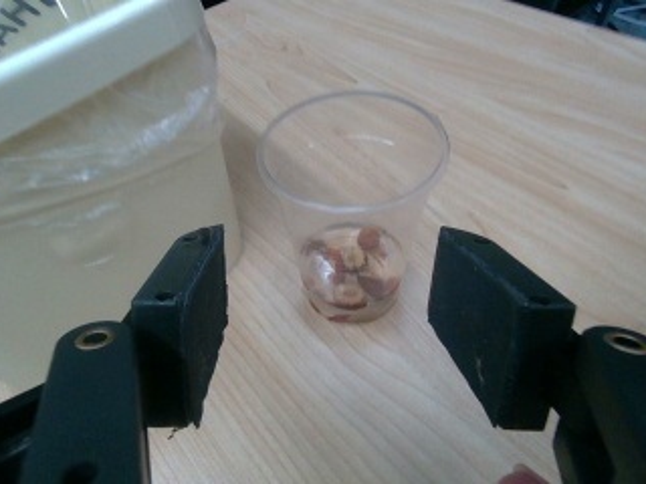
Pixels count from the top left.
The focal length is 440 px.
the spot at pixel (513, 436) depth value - 0.186 metres
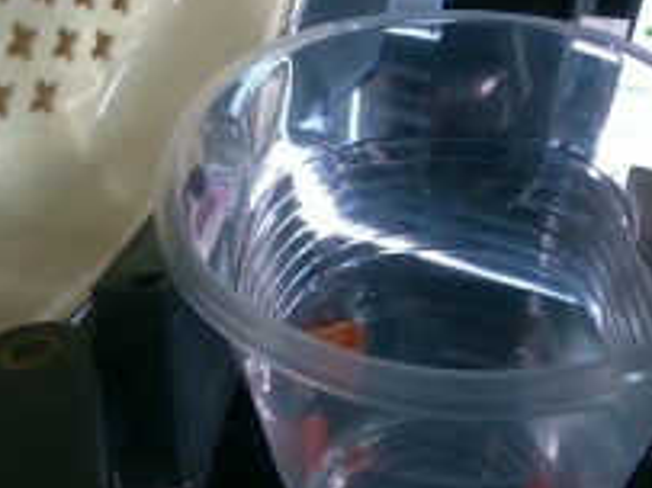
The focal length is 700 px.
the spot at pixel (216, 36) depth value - 0.161 metres
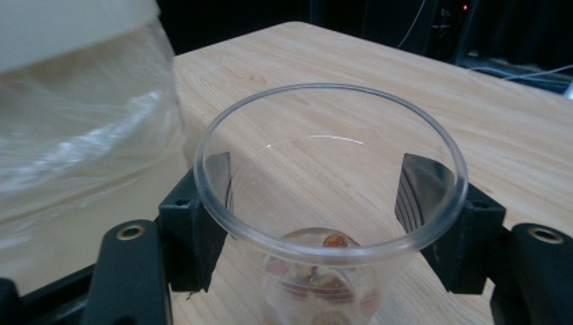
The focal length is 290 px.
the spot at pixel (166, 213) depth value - 0.069 metres
